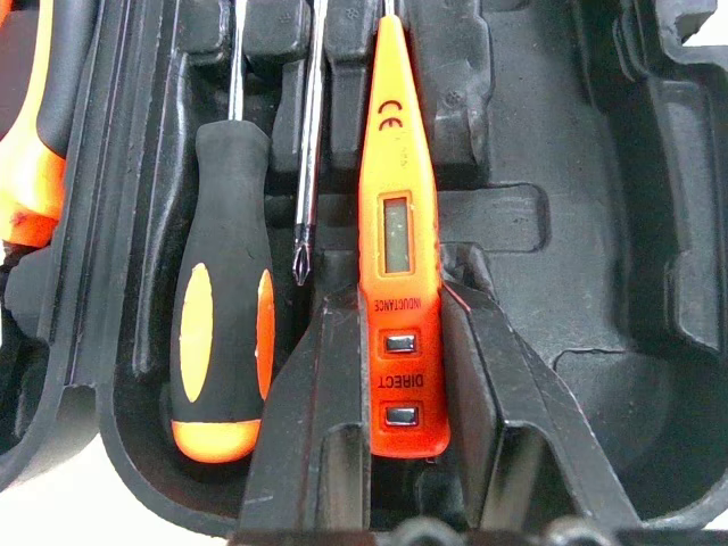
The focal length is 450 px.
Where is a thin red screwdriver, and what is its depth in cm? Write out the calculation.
Position in the image: (398, 228)
Edges: (360, 231), (437, 227)
Size in pixels = √((437 − 360)² + (231 − 227)²) = 77 px
True size ≈ 1.6 cm
Depth = focal length × true size ÷ size in pixels = 450 × 1.6 ÷ 77 = 9.4 cm
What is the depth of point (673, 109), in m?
0.101
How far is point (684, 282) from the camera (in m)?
0.095
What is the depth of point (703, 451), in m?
0.089
